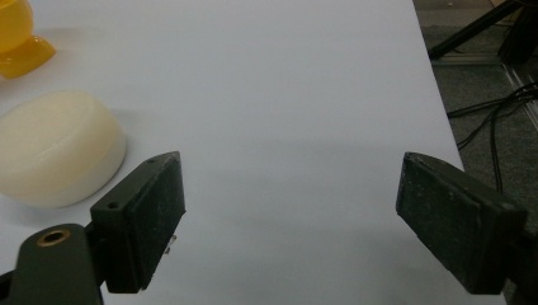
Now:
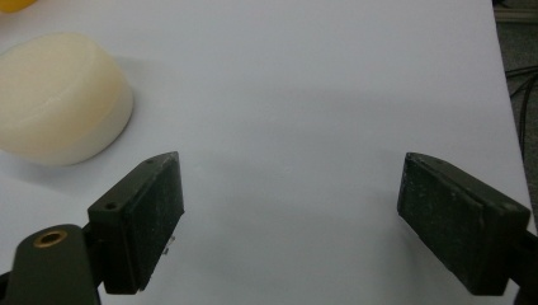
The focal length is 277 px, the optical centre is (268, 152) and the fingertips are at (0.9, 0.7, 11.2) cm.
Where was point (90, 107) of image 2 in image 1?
[88, 150]
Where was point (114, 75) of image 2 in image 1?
[110, 123]
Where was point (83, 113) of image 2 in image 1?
[82, 156]
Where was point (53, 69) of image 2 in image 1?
[57, 119]
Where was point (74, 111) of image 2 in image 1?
[74, 154]
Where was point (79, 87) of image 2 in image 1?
[79, 133]
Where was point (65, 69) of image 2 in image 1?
[67, 119]
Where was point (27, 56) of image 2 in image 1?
[33, 111]
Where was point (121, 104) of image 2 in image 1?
[115, 147]
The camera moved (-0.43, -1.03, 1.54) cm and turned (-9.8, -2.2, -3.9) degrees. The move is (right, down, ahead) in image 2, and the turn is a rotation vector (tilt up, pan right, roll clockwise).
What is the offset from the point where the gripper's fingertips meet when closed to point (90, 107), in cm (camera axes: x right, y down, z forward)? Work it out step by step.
In image 1: (88, 150)
Lens distortion: small
With the camera's turn undone = (88, 150) rotated by (9.8, 2.2, 3.9) degrees = (102, 91)
Disparity in y = 91 - 107 = -16 px
Pixels from centre = 91 - 152 = -61 px
Depth = (focal length × move down - pixels from centre × move ahead) / disparity = (277 × (-1.03) - (-61) × 1.54) / (-16) = (-285.31 - (-93.94)) / (-16) = -191.37 / (-16) = 12.0 cm
Right of the camera = (x - centre x) × depth / focal length = (90 - 268) × 12.0 / 277 = -7.7 cm
Down from the camera = (y - centre y) × depth / focal length = (107 - 152) × 12.0 / 277 = -1.9 cm
From the fingertips = (right, down, depth) - fingertips = (-7.7, -1.9, 12.0) - (0.9, 0.7, 11.2) = (-8.6, -2.6, 0.8) cm
Would closing now pinch that exact spot? no
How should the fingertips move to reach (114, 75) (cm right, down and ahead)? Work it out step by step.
In image 1: (110, 123)
Lens distortion: small, but there's too little parallax to triangulate reliably
Depth ≈ 13.4 cm
Right of the camera = (x - centre x) × depth / focal length = (114 - 268) × 13.4 / 277 = -7.4 cm
Down from the camera = (y - centre y) × depth / focal length = (75 - 152) × 13.4 / 277 = -3.7 cm
From the fingertips = (right, down, depth) - fingertips = (-7.4, -3.7, 13.4) - (0.9, 0.7, 11.2) = (-8.3, -4.4, 2.2) cm
Would closing now pinch that exact spot? no
